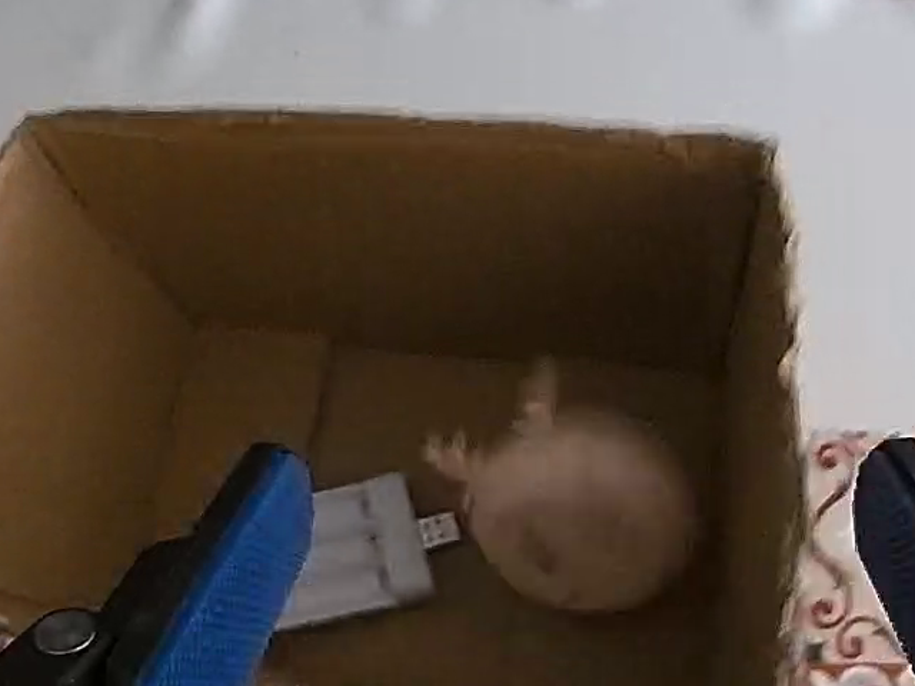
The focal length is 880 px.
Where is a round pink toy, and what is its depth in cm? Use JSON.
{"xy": [588, 520], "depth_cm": 26.0}
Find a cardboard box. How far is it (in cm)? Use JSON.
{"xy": [70, 353], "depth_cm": 26.9}
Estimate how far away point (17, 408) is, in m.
0.238
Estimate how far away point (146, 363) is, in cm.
31.8
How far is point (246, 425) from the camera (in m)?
0.333
